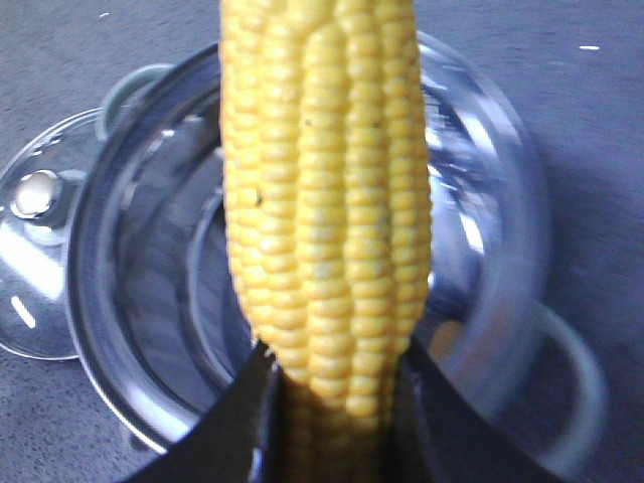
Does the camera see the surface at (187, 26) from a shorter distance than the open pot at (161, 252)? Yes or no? No.
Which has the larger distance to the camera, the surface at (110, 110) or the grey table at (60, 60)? The grey table at (60, 60), it's more distant.
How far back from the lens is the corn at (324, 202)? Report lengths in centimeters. About 8.9 cm from the camera.
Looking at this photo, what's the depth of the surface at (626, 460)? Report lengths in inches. Maybe 10.9 in.
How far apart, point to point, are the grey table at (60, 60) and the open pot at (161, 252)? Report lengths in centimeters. About 35.8 cm.
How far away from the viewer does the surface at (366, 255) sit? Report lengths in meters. Close to 0.089 m.
